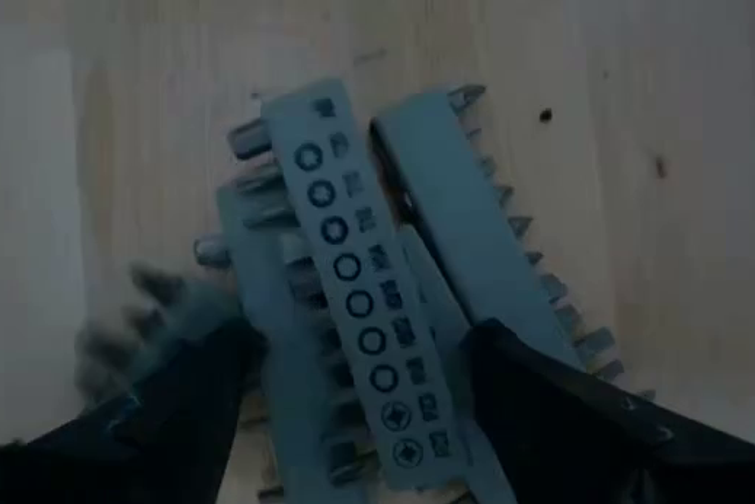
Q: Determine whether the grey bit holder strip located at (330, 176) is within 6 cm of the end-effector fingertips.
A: Yes.
